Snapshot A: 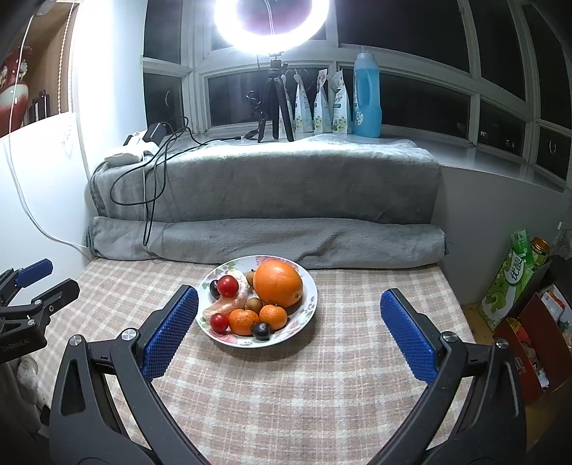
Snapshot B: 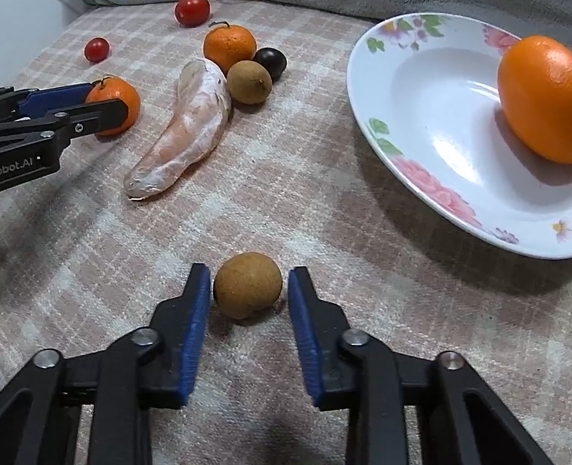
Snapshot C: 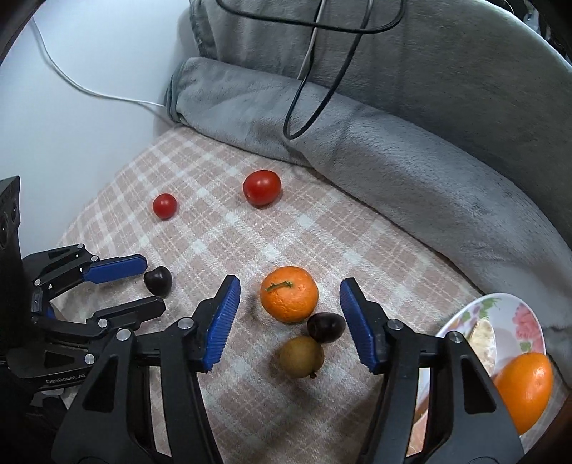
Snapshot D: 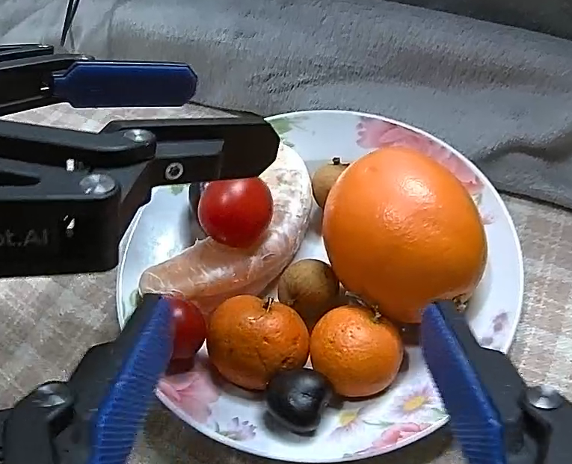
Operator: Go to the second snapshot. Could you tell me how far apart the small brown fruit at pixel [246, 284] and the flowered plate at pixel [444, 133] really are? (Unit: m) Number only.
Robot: 0.136
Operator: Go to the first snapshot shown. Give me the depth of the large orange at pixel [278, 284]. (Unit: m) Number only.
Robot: 0.284
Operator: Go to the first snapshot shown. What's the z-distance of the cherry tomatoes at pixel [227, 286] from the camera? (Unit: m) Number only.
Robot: 0.292
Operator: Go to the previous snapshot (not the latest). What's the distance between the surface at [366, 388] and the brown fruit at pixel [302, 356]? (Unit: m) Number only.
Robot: 0.059
